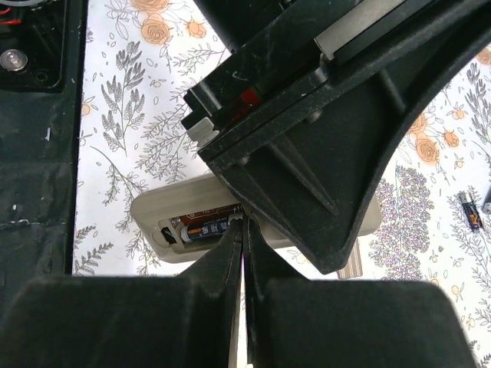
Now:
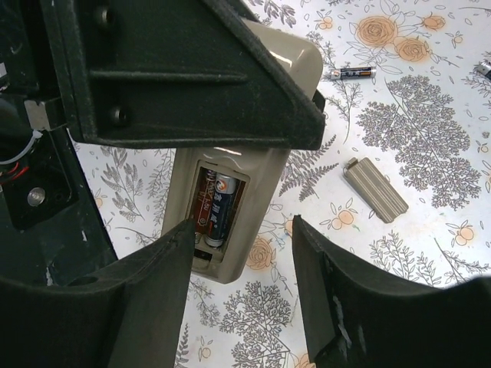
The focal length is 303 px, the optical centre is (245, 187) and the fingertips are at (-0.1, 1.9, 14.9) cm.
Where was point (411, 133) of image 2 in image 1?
[393, 216]
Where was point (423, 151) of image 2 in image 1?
[394, 236]
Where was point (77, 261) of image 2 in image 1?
[25, 156]
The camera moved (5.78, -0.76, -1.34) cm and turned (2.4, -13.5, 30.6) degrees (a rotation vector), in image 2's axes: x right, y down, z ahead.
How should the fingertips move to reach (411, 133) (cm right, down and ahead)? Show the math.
In image 1: (393, 216)
Lens distortion: small
With the camera's turn undone = (393, 216) rotated by (-2.4, 13.5, -30.6) degrees = (488, 121)
Parallax in x = 488 − 411 = 77 px
Pixels from centre = 488 − 245 = 243 px
Depth = (focal length × move right − pixels from centre × move ahead) / parallax = (303 × 5.78 − 243 × (-1.34)) / 77 = (1751.34 − (-325.62)) / 77 = 2076.96 / 77 = 27.0 cm
Right of the camera ≈ 15.0 cm
Down from the camera ≈ -4.9 cm
From the fingertips = (right, down, depth) − fingertips = (15.0, -4.9, 27.0) − (-0.1, 1.9, 14.9) = (15.1, -6.8, 12.1) cm
Would the fingertips close on that exact spot? no
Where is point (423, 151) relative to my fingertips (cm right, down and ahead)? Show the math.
In image 1: (394, 236)
Lens distortion: small
With the camera's turn undone = (394, 236) rotated by (-2.4, 13.5, -30.6) degrees = (503, 140)
Parallax in x = 503 − 423 = 80 px
Pixels from centre = 503 − 245 = 258 px
Depth = (focal length × move right − pixels from centre × move ahead) / parallax = (303 × 5.78 − 258 × (-1.34)) / 80 = (1751.34 − (-345.72)) / 80 = 2097.06 / 80 = 26.2 cm
Right of the camera ≈ 15.6 cm
Down from the camera ≈ -3.2 cm
From the fingertips = (right, down, depth) − fingertips = (15.6, -3.2, 26.2) − (-0.1, 1.9, 14.9) = (15.7, -5.1, 11.3) cm
Would the fingertips close on that exact spot? no
